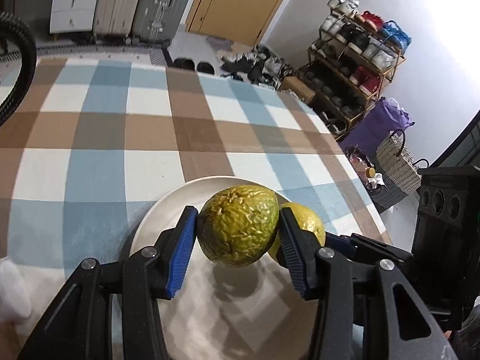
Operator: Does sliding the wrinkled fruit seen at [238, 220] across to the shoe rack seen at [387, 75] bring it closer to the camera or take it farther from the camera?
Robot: farther
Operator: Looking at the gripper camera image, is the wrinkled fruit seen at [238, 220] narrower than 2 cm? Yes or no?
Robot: no
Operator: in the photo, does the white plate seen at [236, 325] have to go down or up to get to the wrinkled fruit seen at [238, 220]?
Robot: up
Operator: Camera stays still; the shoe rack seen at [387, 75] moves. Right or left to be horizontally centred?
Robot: left
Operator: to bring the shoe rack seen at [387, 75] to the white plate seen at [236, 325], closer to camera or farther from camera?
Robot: closer
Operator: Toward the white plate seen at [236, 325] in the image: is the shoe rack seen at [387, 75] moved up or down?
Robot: down
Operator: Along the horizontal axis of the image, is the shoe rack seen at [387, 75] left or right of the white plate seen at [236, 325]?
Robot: right
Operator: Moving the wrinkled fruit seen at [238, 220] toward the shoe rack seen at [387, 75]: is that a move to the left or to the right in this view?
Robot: right
